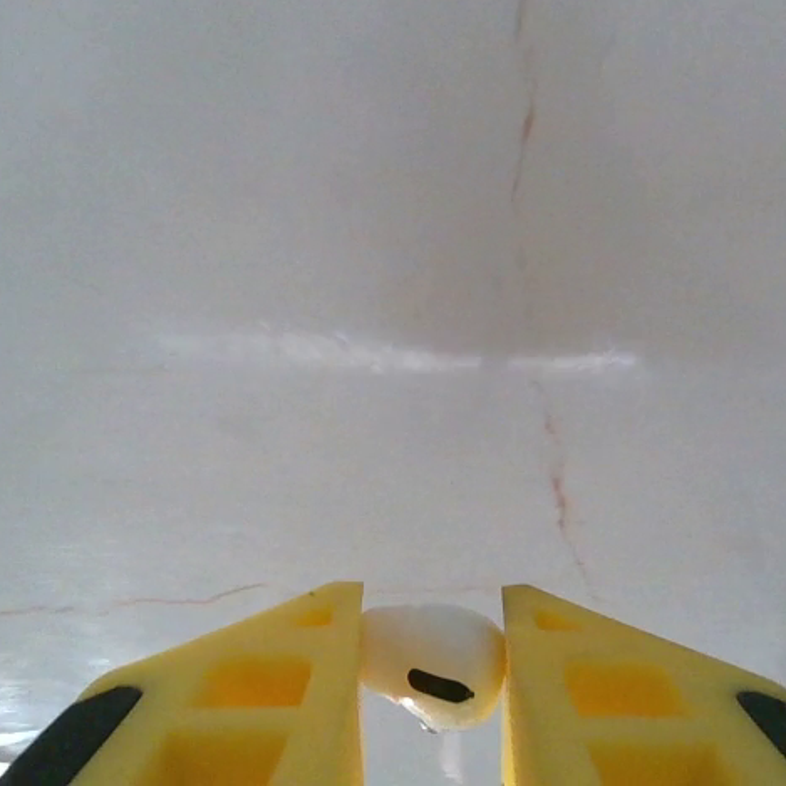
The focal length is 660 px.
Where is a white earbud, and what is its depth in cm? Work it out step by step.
Pixel: (426, 649)
Endpoints: (433, 604), (433, 731)
Span in pixels = 731 − 604 = 127 px
Real span ≈ 1.7 cm
Distance = focal length × real span ÷ span in pixels = 660 × 1.7 ÷ 127 = 8.8 cm
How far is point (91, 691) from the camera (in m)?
0.063
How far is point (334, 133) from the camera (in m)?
0.110
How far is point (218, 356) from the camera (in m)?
0.133
